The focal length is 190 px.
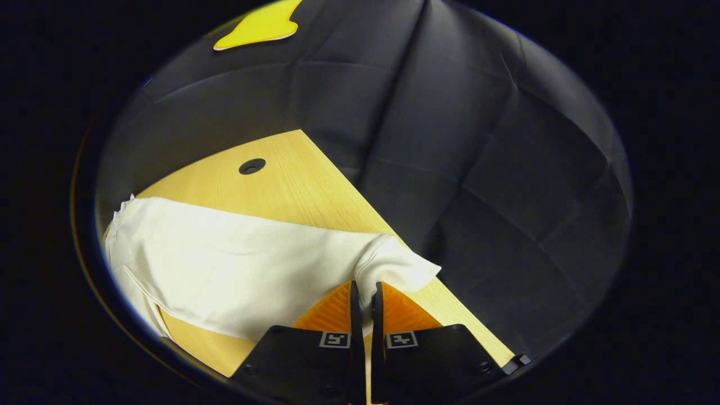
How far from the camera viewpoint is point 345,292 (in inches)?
4.49

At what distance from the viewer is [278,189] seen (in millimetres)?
253

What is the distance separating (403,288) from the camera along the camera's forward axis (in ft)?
0.48

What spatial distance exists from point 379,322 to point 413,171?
1.550ft

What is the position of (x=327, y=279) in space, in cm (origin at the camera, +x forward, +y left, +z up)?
(14.6, 3.0, -7.3)

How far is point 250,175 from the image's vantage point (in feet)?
0.89

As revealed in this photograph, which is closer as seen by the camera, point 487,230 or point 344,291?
point 344,291

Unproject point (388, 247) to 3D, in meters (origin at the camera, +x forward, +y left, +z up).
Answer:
(0.167, -0.027, -0.043)

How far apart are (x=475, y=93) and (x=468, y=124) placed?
106mm

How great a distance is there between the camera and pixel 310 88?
1.091 ft

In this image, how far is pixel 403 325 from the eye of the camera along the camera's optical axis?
0.07m

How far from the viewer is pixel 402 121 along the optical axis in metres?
0.41

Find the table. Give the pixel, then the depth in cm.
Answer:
(304,186), 26.4 cm

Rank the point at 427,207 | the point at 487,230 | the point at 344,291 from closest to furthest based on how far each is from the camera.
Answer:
the point at 344,291, the point at 487,230, the point at 427,207

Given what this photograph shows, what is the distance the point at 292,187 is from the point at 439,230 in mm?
511

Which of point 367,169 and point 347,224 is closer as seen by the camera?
point 347,224

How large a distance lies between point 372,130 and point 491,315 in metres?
0.81

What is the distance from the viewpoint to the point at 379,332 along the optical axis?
0.233 feet
